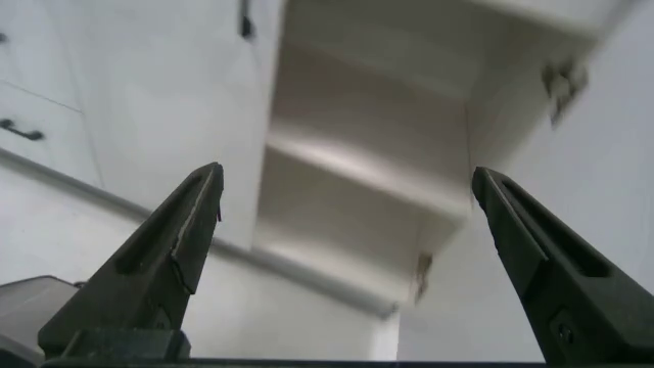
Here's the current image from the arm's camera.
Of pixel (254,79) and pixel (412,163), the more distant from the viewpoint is pixel (412,163).
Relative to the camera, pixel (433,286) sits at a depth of 24 inches.
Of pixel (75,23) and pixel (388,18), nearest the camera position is pixel (75,23).
